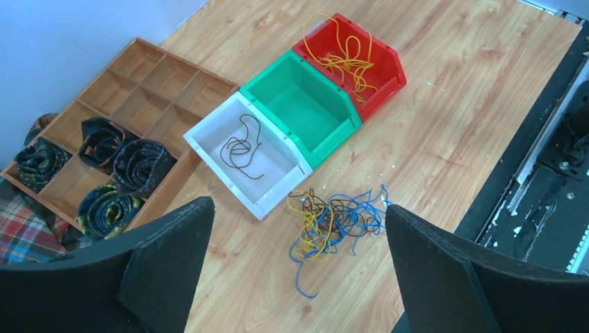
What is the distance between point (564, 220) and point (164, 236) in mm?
594

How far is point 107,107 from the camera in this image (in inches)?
23.53

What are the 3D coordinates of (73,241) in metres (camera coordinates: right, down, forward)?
(-0.369, 0.118, 0.483)

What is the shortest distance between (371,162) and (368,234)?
0.416ft

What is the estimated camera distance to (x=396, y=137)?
0.543 meters

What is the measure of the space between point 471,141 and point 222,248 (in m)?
0.471

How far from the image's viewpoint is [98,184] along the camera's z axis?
53.1cm

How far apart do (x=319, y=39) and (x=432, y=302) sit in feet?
1.776

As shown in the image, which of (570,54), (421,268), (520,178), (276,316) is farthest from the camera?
(570,54)

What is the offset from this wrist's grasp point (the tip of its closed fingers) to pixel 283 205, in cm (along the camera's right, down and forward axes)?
(-2.8, 4.3, 36.6)

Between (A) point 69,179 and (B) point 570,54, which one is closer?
(A) point 69,179

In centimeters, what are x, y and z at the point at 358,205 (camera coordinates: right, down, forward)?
(9.8, 6.0, 50.5)

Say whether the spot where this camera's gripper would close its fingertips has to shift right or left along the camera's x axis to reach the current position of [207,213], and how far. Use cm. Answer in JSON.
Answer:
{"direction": "left", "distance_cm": 4.3}

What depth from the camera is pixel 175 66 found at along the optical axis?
60.6cm

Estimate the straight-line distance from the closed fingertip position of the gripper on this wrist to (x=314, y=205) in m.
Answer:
0.365

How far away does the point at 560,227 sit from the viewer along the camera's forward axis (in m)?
0.465

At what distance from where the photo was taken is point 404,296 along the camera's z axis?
120mm

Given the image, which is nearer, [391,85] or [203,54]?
[391,85]

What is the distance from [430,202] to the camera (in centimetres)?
49.8

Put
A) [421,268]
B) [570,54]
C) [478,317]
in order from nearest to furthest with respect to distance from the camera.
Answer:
[478,317] < [421,268] < [570,54]

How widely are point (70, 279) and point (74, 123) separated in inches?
25.24

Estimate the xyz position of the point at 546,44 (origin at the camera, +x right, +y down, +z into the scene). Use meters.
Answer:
(0.491, -0.248, 0.588)

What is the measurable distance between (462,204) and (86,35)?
725mm

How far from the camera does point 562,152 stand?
19.72 inches

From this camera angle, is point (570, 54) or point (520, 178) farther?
point (570, 54)

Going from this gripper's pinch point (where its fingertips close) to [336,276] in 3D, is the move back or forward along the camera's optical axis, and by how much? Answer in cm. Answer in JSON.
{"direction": "forward", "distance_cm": 32.0}

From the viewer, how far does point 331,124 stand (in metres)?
0.560
